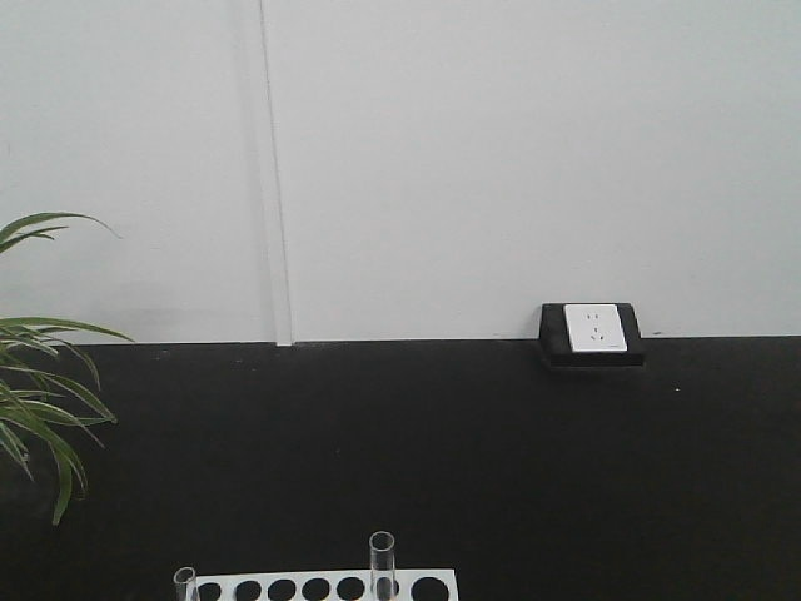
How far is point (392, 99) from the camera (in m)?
0.889
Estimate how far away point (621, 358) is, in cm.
97.3
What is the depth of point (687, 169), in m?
0.947
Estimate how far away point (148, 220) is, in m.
0.969
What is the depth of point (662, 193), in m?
0.962
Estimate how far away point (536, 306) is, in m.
1.024
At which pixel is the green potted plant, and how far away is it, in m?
(55, 407), 0.658 m
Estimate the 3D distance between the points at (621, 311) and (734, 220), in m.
0.221
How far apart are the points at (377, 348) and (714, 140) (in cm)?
61.0
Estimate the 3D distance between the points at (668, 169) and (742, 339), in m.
0.338
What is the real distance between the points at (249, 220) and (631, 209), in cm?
60.1
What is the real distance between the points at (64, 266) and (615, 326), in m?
0.892
